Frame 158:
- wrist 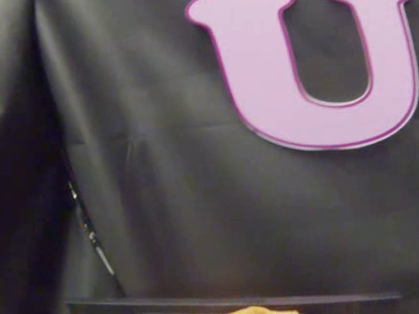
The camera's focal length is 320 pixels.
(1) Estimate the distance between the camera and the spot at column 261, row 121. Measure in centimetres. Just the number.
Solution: 45.6
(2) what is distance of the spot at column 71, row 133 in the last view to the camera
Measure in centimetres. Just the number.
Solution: 43.2
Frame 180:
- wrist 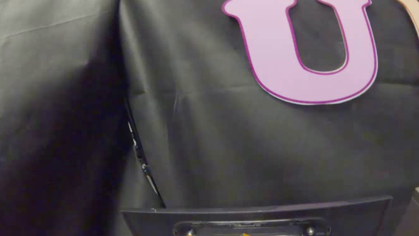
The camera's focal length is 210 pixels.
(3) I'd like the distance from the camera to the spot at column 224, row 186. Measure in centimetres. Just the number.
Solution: 46.4
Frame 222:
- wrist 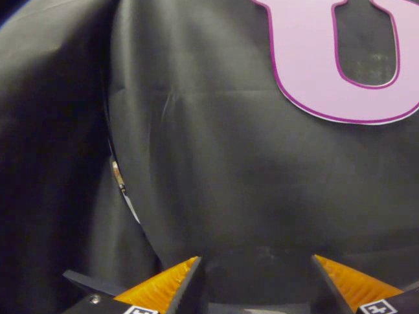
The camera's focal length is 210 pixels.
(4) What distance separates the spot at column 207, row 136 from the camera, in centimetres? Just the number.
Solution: 32.5
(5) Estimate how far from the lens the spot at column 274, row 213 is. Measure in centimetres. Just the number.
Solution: 33.5
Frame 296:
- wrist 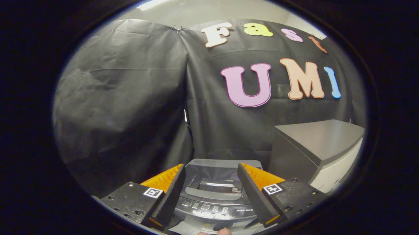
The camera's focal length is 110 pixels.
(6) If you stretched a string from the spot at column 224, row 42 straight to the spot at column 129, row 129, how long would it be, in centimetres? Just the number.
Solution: 49.5
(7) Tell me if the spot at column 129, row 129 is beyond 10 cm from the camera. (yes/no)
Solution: yes
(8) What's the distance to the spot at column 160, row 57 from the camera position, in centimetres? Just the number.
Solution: 31.7
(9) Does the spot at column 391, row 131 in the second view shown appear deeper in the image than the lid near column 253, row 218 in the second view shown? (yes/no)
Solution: yes
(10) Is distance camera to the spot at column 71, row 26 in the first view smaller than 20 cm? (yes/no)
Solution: no
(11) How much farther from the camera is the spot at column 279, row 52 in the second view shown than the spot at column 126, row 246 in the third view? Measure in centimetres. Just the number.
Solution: 5.1
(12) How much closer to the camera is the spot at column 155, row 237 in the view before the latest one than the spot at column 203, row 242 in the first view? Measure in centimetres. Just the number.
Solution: 17.9
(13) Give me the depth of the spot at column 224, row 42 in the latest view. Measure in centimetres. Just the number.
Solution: 29.9
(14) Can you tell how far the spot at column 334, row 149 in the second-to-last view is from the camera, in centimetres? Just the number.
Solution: 27.5
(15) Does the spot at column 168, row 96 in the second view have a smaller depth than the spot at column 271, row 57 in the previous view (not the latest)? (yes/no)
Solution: no
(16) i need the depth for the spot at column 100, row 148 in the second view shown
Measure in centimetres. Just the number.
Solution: 33.5
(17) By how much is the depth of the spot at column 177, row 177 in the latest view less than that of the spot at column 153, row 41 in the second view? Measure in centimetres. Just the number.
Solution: 30.3
